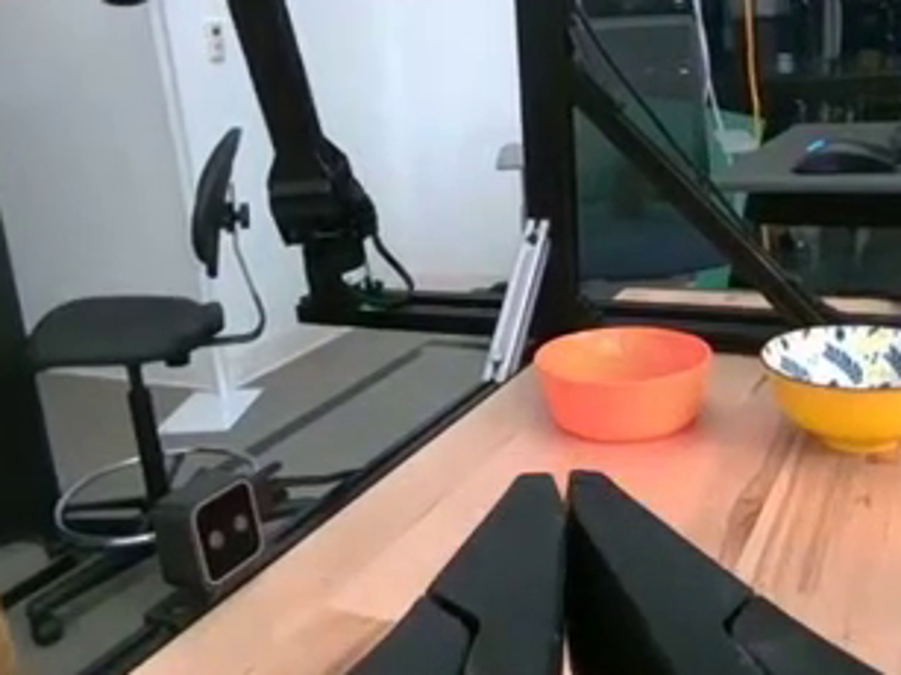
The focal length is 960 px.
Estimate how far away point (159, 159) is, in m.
2.649
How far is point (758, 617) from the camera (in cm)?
7.0
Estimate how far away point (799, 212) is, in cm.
119.9
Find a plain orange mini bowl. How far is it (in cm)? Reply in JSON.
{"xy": [600, 409], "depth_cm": 61.8}
